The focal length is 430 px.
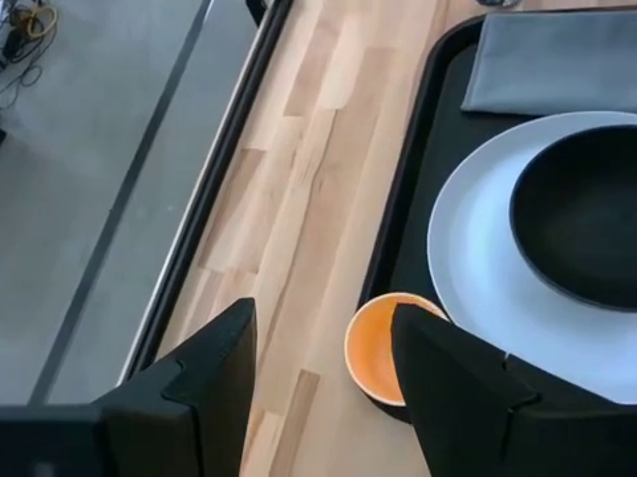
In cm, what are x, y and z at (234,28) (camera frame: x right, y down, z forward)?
(-39.3, -97.7, 197.1)

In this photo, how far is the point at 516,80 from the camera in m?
0.480

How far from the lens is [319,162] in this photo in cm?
53.1

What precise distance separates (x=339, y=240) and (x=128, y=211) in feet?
5.115

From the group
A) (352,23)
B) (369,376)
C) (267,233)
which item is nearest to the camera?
(369,376)

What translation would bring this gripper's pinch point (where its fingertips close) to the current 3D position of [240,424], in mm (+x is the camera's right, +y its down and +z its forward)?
(-18, 19, -22)

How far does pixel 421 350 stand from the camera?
0.088 metres

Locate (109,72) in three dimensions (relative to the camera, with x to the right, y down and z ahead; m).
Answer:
(-1.106, -0.882, 2.188)

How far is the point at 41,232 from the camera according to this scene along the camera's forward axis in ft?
6.329

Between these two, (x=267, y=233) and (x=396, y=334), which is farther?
(x=267, y=233)

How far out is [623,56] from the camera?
45.3 centimetres

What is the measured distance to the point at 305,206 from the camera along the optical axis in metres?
0.515

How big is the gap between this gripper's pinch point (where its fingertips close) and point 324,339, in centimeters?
35.2

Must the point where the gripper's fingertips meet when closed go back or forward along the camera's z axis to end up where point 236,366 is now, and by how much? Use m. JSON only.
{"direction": "back", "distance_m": 0.030}

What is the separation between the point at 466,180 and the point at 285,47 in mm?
339

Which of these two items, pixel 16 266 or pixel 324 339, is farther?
pixel 16 266

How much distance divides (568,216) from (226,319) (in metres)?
0.418

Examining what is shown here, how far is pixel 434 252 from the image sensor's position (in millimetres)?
428

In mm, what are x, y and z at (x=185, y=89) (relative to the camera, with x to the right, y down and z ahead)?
(-616, -688, 1939)

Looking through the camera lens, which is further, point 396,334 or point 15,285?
point 15,285

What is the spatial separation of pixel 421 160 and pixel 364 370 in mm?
242

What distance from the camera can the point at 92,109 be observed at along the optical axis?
6.981 feet

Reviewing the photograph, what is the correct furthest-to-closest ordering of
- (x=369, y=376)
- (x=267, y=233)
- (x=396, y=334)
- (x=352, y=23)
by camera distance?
(x=352, y=23), (x=267, y=233), (x=369, y=376), (x=396, y=334)

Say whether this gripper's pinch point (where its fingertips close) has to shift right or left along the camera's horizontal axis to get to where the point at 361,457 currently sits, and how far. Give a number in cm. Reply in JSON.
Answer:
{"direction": "right", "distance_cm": 3.8}

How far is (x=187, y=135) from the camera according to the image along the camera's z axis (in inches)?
72.01

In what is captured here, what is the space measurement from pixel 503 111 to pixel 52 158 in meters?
2.266

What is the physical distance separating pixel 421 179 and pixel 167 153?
159.1 centimetres
